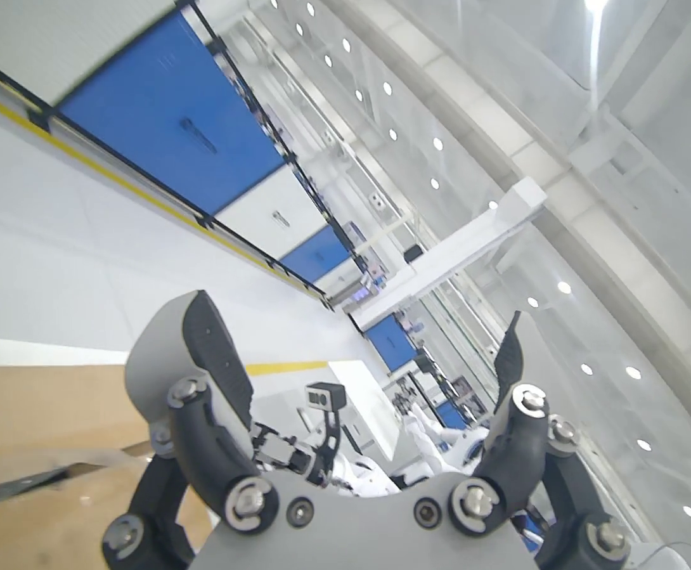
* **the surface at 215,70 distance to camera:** 2.07 m
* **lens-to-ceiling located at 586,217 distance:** 4.29 m
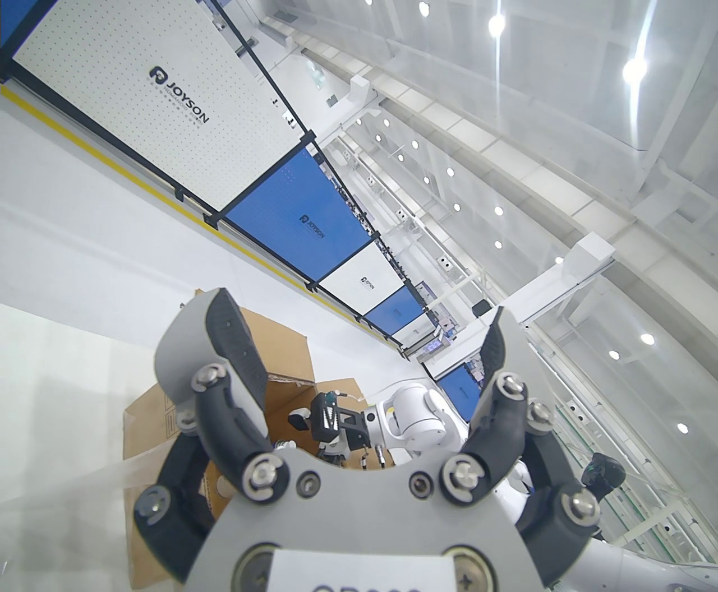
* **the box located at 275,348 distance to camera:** 0.55 m
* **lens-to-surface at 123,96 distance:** 1.48 m
